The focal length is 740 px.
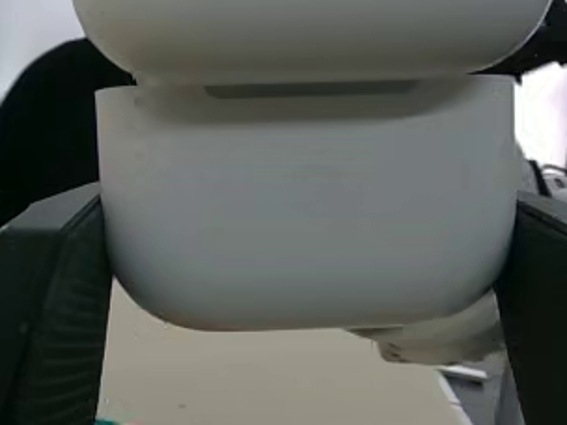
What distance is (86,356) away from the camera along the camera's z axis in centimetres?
8.1

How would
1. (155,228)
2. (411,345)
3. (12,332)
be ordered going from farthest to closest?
(411,345) → (155,228) → (12,332)

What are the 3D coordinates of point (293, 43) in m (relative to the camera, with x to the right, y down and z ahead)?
(0.001, -0.017, 0.074)

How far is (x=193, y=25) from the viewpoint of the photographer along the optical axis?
0.073 meters

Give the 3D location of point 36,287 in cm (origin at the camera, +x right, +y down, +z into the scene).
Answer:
(-2.4, 0.7, 6.9)

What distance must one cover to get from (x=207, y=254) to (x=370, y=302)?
0.021m

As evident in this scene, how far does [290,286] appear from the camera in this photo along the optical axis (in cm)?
8.9

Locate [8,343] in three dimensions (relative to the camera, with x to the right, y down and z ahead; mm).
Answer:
(-25, 12, 64)

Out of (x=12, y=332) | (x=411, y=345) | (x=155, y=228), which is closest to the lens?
(x=12, y=332)

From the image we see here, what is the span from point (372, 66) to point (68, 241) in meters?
0.038

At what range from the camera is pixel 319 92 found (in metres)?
0.085

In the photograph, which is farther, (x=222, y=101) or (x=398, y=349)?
(x=398, y=349)

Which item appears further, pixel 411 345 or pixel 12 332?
pixel 411 345

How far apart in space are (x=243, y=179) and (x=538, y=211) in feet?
0.118

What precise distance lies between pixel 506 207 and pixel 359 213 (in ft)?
0.060

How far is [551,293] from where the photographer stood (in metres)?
0.083

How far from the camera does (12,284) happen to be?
0.070 meters

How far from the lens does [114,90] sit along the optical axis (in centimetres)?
8.9

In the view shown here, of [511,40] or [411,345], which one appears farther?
[411,345]

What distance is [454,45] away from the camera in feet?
0.251

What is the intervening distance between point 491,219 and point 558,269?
0.033ft

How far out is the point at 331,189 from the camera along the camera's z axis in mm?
86
